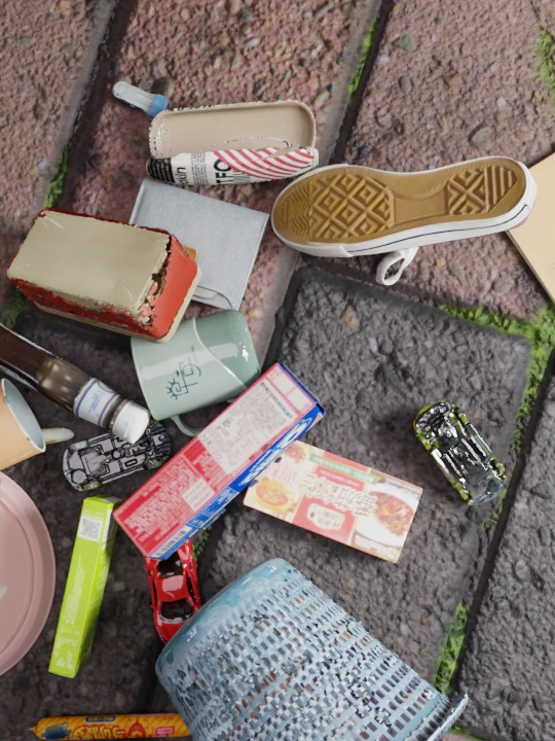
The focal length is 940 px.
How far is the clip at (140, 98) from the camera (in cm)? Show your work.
Opposite edges: (111, 88), (167, 108)
Actual size ≈ 5.9 cm
Size in pixels = √((167 − 111)² + (108 − 88)²) = 59 px
Distance from the camera = focal length × actual size / size in pixels = 940 × 5.9 / 59 = 94.0 cm
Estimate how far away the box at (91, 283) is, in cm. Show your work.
Opposite edges: (19, 247), (192, 297)
Actual size ≈ 16.4 cm
Size in pixels = √((192 − 19)² + (297 − 247)²) = 180 px
Distance from the camera = focal length × actual size / size in pixels = 940 × 16.4 / 180 = 85.6 cm
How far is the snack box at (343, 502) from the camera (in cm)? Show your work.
Opposite edges: (259, 475), (408, 532)
Actual size ≈ 15.1 cm
Size in pixels = √((408 − 259)² + (532 − 475)²) = 160 px
Distance from the camera = focal length × actual size / size in pixels = 940 × 15.1 / 160 = 88.7 cm
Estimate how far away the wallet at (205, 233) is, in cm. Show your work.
Opposite edges: (129, 220), (256, 259)
Actual size ≈ 12.9 cm
Size in pixels = √((256 − 129)² + (259 − 220)²) = 133 px
Distance from the camera = focal length × actual size / size in pixels = 940 × 12.9 / 133 = 91.2 cm
